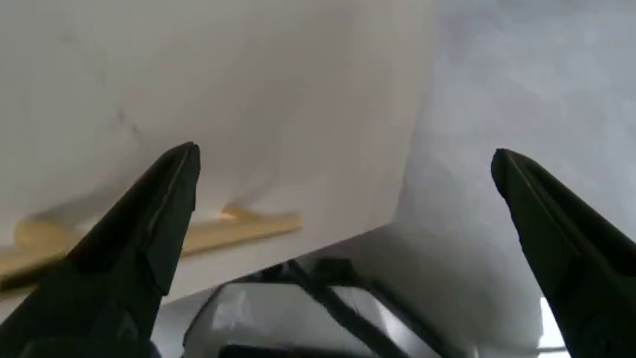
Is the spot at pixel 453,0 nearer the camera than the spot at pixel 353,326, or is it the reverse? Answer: spot at pixel 353,326
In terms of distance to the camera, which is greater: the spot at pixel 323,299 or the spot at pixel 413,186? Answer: spot at pixel 413,186
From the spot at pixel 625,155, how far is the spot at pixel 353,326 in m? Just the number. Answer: 0.530
